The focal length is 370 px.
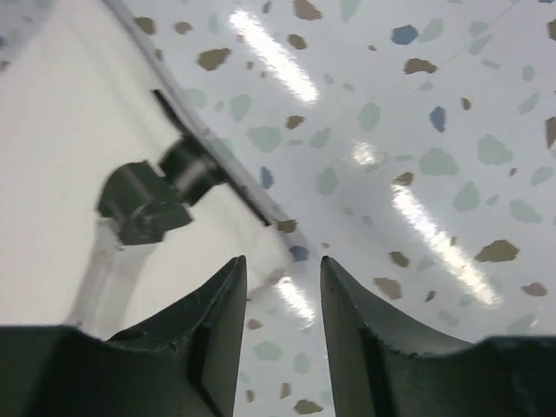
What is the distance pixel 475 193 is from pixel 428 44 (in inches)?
3.83

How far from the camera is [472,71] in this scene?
0.226m

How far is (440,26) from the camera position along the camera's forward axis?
0.228m

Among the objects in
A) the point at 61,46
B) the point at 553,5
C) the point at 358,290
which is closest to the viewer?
the point at 358,290

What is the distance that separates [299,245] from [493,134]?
0.141 metres

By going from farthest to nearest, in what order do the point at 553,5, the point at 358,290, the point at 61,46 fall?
the point at 61,46 → the point at 553,5 → the point at 358,290

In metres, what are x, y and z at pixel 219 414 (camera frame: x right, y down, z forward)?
(-0.015, 0.051, 0.090)

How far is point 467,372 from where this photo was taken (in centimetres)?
3.6

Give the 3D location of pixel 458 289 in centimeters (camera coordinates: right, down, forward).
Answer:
(11.7, 5.2, 23.6)

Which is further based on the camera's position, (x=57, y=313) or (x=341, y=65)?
(x=57, y=313)

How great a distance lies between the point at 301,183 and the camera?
0.838 ft

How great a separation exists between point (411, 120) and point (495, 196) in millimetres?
70

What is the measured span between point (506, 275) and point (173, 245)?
22.0 centimetres

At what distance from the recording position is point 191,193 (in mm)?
250

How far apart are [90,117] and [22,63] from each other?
7.4cm

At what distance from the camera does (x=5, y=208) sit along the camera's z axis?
0.317 m

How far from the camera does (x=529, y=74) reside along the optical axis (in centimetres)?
21.8

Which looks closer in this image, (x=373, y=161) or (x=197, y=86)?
(x=373, y=161)

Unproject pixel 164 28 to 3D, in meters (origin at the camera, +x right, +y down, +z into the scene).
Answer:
(-0.081, -0.128, 0.271)

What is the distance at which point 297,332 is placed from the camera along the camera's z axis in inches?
10.39

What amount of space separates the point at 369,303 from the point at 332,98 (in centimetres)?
18.1

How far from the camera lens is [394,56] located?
9.27 inches
